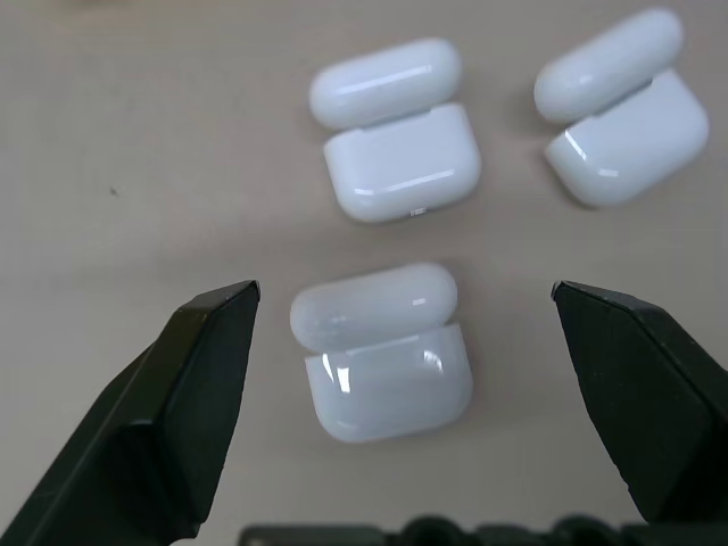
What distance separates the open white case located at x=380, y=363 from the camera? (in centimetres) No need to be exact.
12cm.
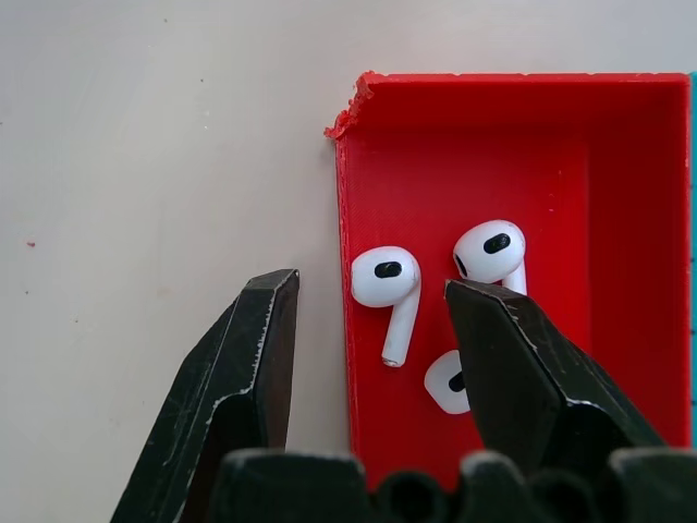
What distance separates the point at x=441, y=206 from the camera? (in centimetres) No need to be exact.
11cm.
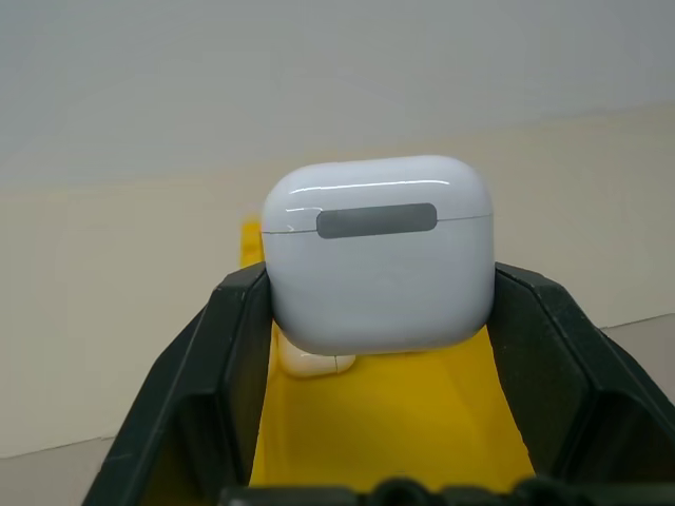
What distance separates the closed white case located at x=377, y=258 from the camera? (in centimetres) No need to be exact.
8cm.
